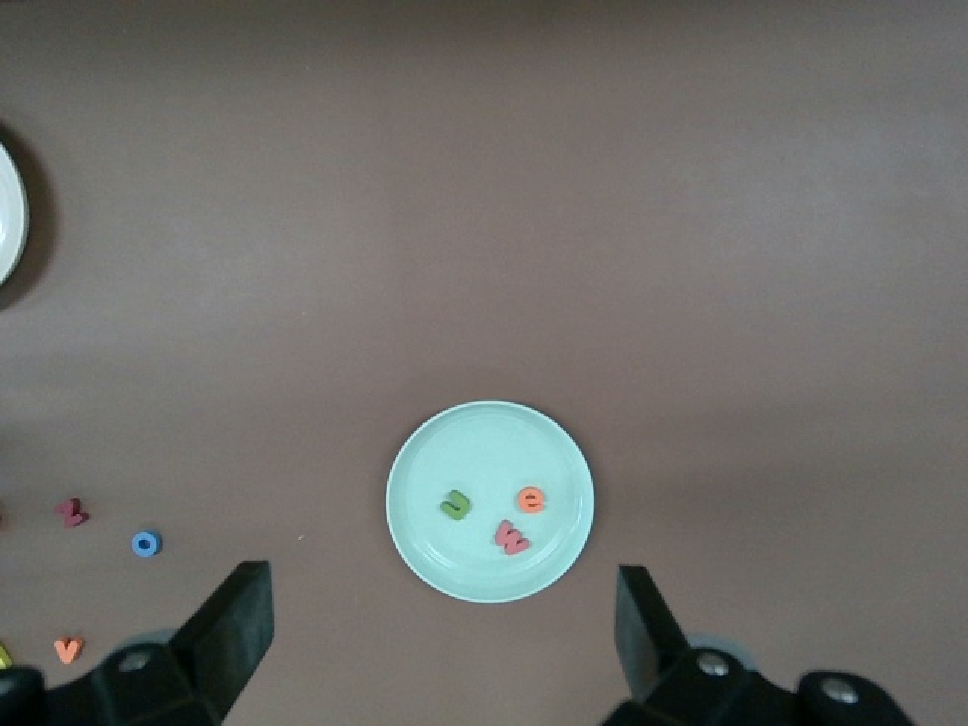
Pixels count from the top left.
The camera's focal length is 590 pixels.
measured fingertip distance to the green plate at column 454, row 567 (inches): 17
